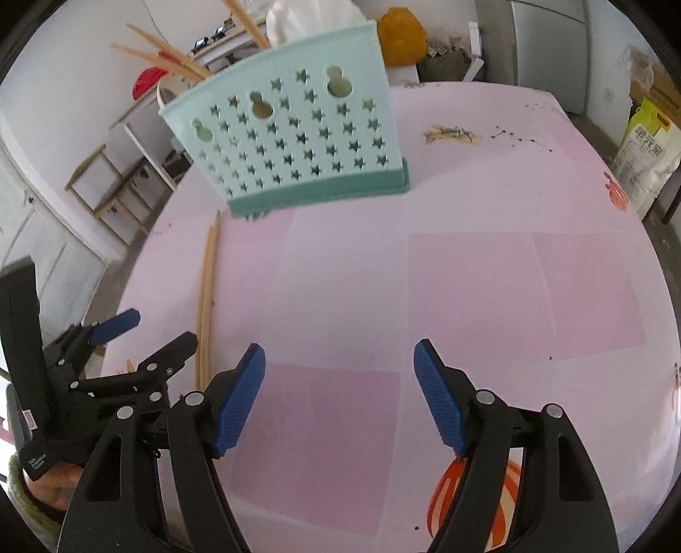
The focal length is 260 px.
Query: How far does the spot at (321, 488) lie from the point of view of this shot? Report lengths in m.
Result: roughly 0.111 metres
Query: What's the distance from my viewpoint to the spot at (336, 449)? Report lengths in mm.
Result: roughly 122 millimetres
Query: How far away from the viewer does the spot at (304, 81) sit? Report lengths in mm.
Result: roughly 134 millimetres
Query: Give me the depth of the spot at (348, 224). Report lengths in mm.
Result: roughly 206 millimetres
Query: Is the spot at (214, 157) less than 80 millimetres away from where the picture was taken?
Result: nope
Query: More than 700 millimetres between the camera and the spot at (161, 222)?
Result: nope
